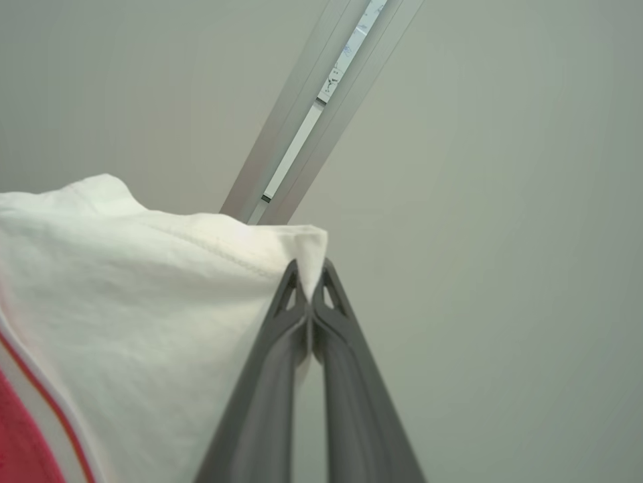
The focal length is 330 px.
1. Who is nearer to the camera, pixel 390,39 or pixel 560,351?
pixel 390,39
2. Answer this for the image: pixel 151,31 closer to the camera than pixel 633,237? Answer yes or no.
yes
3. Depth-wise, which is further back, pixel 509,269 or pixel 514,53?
pixel 509,269
